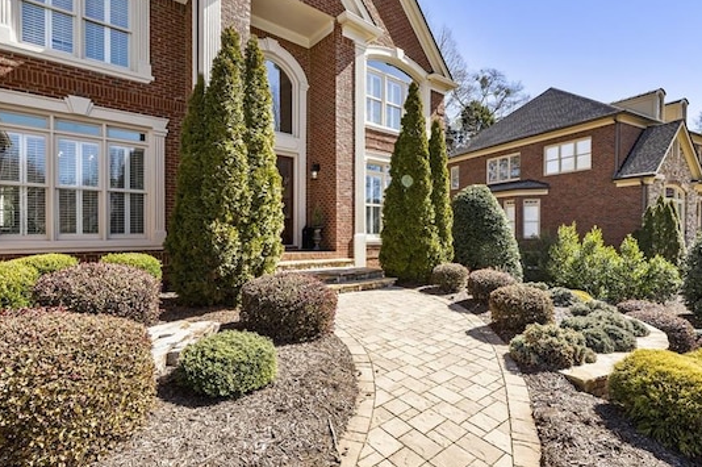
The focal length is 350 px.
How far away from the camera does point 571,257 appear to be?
9.47 metres

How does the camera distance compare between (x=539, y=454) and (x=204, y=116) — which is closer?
(x=539, y=454)

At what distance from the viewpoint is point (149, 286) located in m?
4.17

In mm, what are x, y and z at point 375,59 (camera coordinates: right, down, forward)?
(745, -5195, 10539)

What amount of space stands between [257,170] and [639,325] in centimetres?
616

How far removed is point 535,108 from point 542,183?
4.99 metres

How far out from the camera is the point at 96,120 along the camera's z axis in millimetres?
6775

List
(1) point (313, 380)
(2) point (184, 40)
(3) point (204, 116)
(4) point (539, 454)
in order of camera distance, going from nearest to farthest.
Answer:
(4) point (539, 454), (1) point (313, 380), (3) point (204, 116), (2) point (184, 40)

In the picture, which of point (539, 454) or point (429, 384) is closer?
point (539, 454)

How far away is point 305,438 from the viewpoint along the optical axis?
2522 mm

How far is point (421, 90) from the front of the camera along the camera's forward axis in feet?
38.6

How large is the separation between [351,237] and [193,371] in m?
6.57

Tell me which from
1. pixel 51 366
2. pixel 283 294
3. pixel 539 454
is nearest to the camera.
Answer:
pixel 51 366

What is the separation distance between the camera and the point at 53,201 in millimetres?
6436

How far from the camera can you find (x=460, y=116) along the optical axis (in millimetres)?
26735

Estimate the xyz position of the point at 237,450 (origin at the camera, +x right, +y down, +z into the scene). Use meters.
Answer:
(-0.73, 1.40, 2.29)

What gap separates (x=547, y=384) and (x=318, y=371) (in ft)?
7.56

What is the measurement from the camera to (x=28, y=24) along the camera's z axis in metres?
6.23

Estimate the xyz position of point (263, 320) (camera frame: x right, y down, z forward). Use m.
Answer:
(-1.02, 1.02, 4.15)

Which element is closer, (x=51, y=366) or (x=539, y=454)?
(x=51, y=366)

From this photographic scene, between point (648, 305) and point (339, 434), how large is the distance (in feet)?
23.7

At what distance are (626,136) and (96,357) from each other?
19483 millimetres

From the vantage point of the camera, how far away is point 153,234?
7.31 metres
